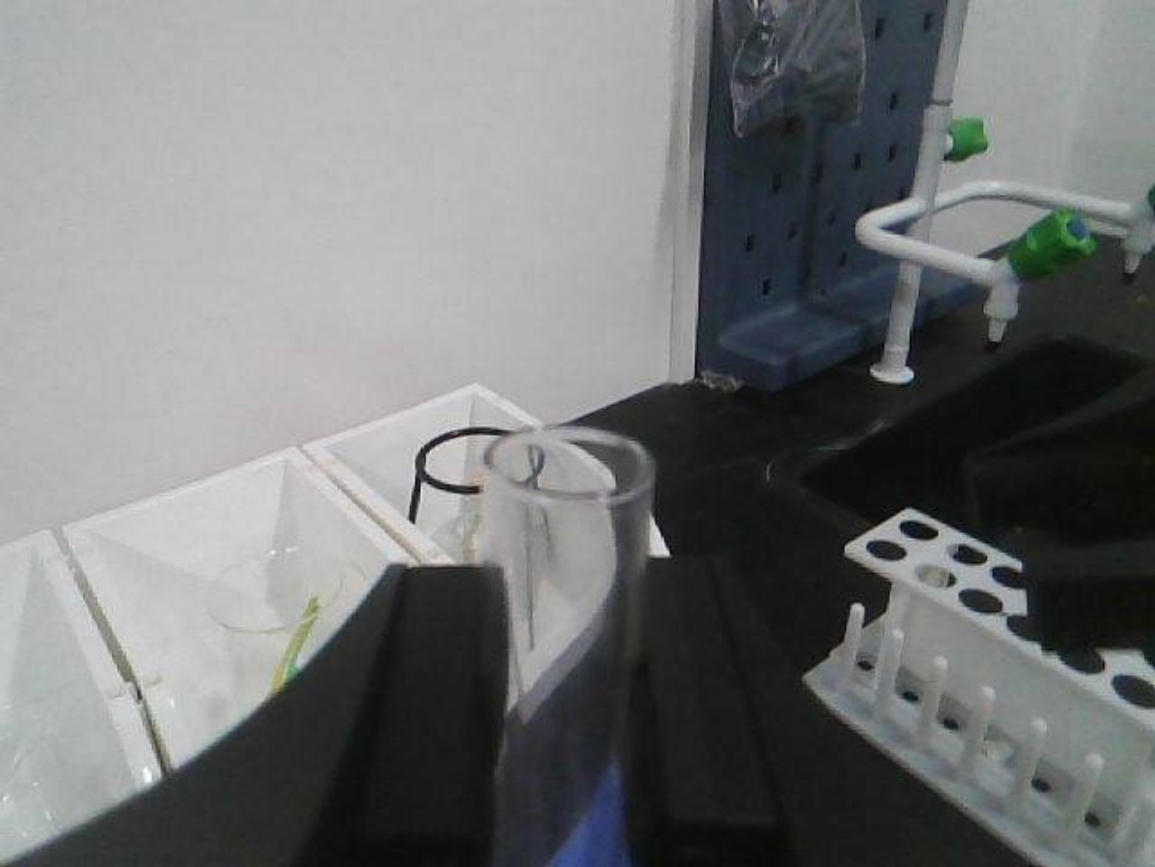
From this photo, how wide is the green-capped tap at pixel (1056, 242)? Tell me briefly.
Answer:
That'd be about 0.038 metres.
Let me check the distance from the green-capped tap at pixel (1056, 242) to the blue pegboard at pixel (796, 297). Tell me briefly.
Answer:
It comes to 0.371 metres.
Depth estimate for the green-capped tap at pixel (1056, 242), please. Tell me briefly.
Answer:
Approximately 0.665 metres.
How much distance separates the camera from the blue pegboard? Tell me briefly.
Answer:
Estimated at 1.023 metres.
